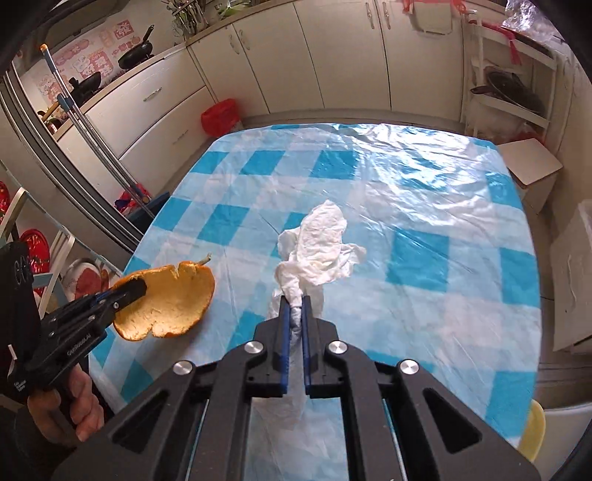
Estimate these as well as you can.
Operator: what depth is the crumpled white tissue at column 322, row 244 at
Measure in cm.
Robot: 14.3 cm
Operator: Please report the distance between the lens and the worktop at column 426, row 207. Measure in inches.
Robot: 7.8 in
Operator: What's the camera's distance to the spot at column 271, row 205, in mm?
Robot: 260 mm
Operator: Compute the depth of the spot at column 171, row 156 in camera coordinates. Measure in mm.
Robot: 1119 mm
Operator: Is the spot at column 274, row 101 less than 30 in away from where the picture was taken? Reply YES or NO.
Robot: NO
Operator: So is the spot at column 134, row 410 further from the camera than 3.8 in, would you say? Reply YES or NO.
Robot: NO
